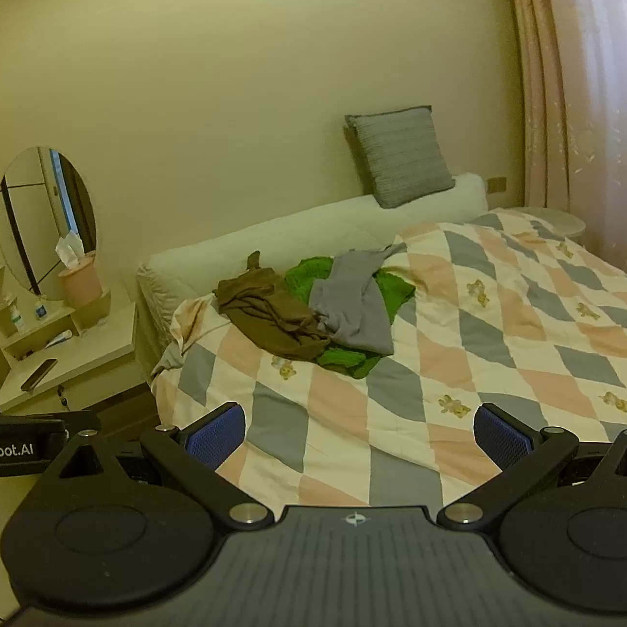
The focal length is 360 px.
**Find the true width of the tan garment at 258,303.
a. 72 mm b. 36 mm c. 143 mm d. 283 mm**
c

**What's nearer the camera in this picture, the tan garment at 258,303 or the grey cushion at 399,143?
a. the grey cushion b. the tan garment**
b

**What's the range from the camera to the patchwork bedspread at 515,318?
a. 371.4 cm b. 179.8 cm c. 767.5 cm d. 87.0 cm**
d

